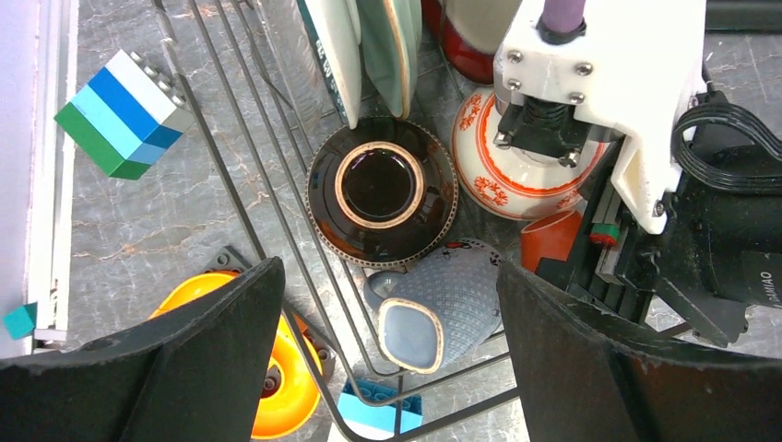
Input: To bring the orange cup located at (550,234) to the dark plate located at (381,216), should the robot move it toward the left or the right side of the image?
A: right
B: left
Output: B
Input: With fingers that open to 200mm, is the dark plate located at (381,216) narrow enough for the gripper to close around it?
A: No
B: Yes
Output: B
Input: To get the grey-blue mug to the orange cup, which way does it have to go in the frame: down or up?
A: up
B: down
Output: A
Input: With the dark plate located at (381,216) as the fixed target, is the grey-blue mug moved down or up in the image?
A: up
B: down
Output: A
